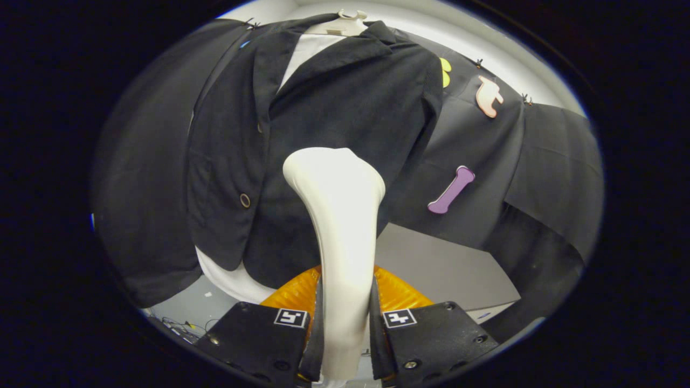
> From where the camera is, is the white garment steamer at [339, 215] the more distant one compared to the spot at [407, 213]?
no
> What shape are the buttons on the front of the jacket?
Round
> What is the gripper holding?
A white handheld steamer
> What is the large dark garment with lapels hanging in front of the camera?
It is a dark suit jacket.
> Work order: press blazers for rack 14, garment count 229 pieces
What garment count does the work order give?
229 pieces
